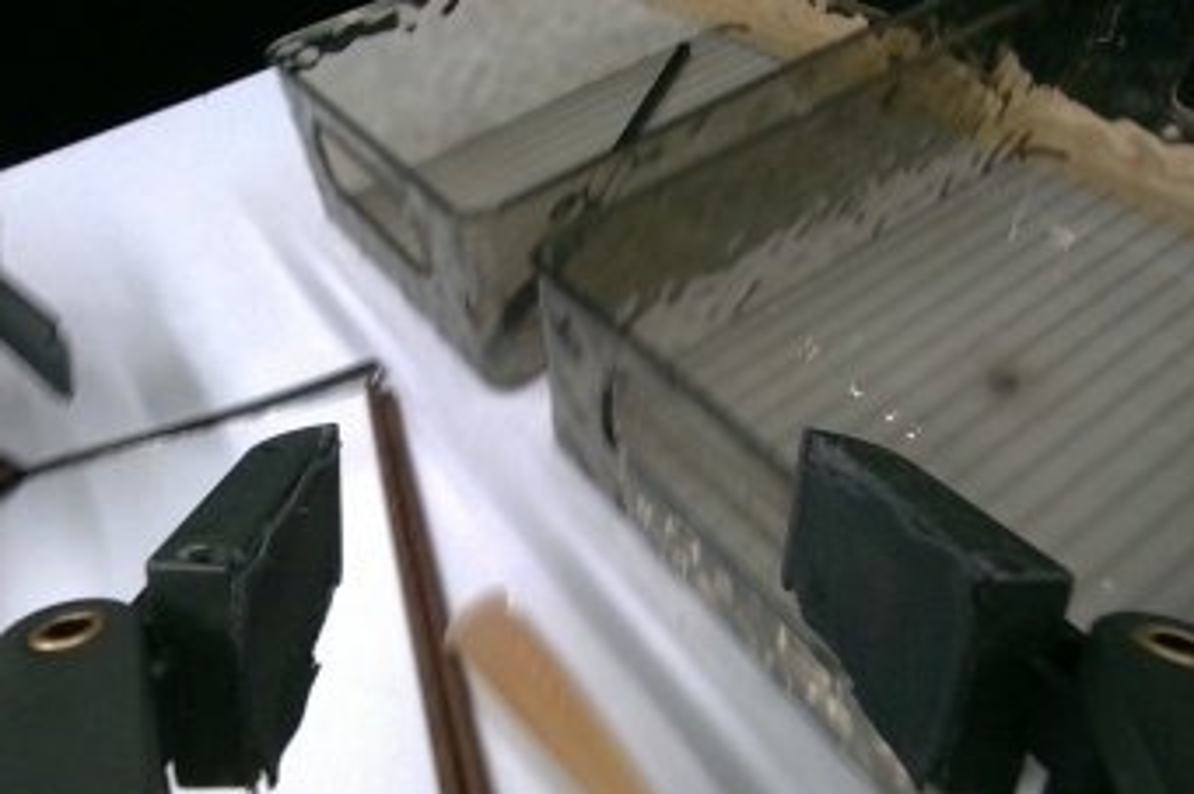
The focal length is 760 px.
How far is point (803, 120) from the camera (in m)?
0.23
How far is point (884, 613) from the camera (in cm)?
8.0
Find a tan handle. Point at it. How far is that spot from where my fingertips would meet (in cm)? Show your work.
Where the fingertips would meet: at (549, 478), depth ≈ 11.2 cm
Tan handle: at (498, 641), depth ≈ 19.9 cm
Forward = object depth - fingertip depth = 19.9 - 11.2 = 8.7 cm
Right of the fingertips ≈ -0.6 cm
Down from the fingertips ≈ 4.9 cm
Total distance = √(forward² + right² + down²) = √(8.7² + (-0.6)² + 4.9²) = 10.0 cm
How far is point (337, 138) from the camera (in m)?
0.27
